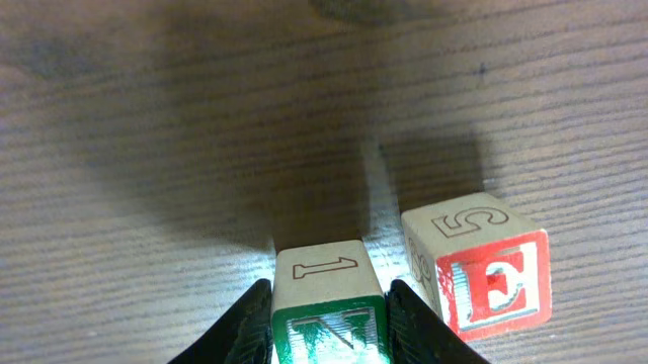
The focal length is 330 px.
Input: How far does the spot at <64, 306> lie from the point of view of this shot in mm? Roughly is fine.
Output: 110 millimetres
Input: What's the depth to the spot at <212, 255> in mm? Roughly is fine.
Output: 109 millimetres
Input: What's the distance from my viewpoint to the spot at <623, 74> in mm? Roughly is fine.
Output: 103 millimetres
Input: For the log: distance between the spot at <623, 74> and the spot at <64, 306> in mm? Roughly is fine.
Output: 198 millimetres
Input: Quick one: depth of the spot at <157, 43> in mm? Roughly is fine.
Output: 90 millimetres
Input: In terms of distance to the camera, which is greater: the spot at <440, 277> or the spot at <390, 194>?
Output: The spot at <390, 194>
